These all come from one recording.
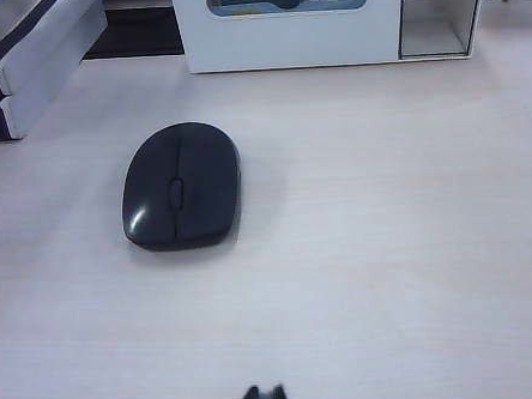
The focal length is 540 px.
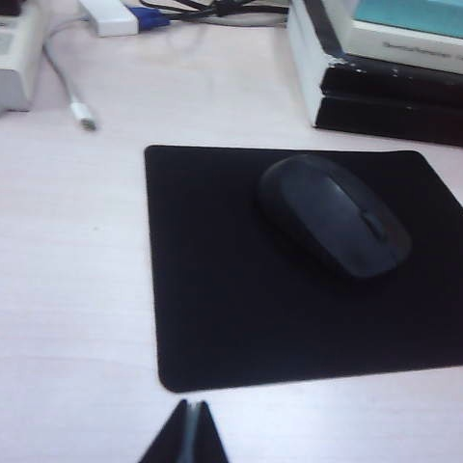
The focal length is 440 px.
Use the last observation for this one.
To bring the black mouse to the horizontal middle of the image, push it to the left.
